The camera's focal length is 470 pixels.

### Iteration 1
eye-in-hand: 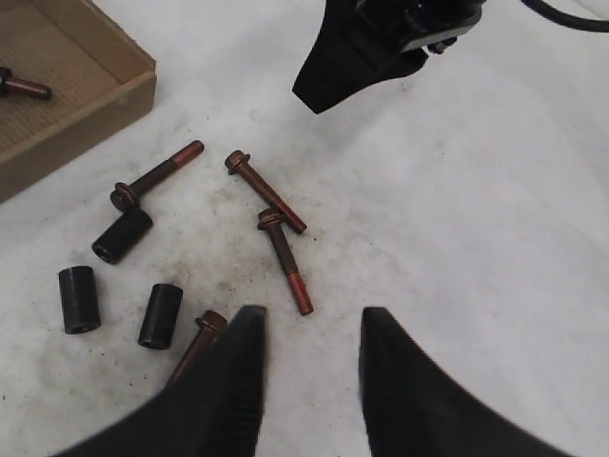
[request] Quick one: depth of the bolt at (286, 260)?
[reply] 30.8 cm

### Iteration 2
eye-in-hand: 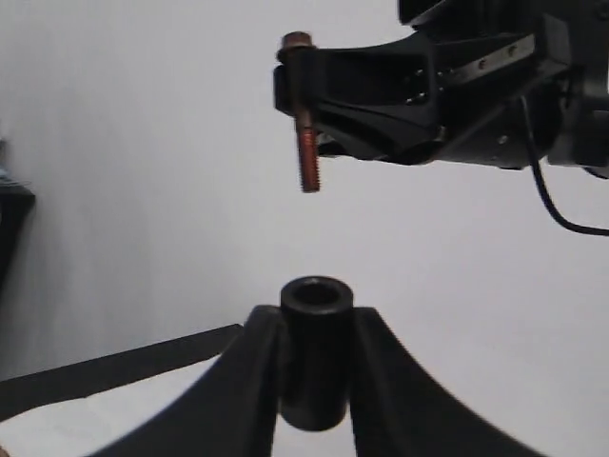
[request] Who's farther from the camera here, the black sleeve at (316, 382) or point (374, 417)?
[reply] The black sleeve at (316, 382)

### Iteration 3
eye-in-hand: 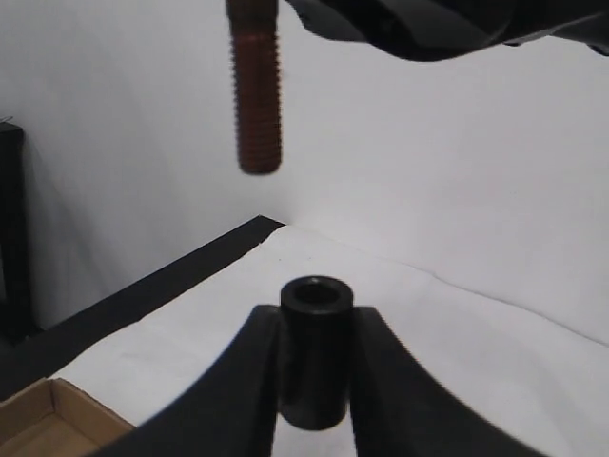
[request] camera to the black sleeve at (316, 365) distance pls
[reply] 10.5 cm
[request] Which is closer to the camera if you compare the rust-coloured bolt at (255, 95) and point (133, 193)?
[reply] The rust-coloured bolt at (255, 95)
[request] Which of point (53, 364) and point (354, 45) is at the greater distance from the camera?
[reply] Point (354, 45)
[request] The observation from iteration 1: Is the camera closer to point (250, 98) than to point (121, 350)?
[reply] No

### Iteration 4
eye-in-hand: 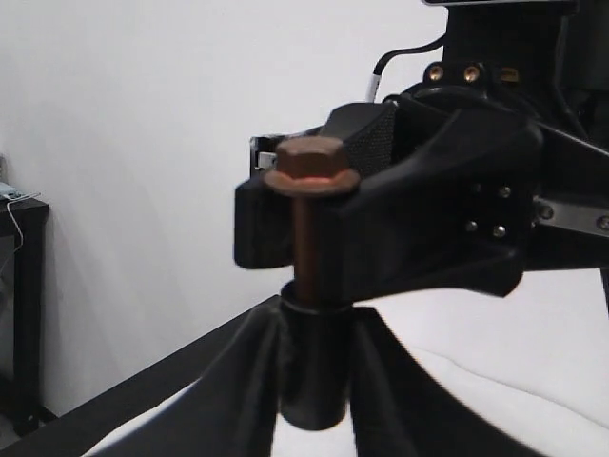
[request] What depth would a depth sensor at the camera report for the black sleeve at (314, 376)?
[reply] 10.5 cm
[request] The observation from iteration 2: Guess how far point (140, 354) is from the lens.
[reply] 69.6 cm
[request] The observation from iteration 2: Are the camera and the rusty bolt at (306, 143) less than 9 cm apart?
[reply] No
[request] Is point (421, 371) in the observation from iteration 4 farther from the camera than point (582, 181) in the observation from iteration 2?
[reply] No
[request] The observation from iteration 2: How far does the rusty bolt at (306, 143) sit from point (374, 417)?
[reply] 13.6 cm
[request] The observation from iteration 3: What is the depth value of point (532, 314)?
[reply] 73.7 cm
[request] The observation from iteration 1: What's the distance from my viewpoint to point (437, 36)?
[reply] 19.1 cm
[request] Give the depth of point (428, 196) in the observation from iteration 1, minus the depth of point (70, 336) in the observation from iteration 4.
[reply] -93.8 cm
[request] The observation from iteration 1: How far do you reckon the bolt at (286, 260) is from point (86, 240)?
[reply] 12.3 cm
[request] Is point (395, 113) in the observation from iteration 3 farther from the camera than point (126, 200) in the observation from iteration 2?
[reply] No
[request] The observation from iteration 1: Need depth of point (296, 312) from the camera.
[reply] 30.4 cm
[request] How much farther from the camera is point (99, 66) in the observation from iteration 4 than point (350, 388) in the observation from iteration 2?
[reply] 91.5 cm
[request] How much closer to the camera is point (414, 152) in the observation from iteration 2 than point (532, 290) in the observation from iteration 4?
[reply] 46.2 cm
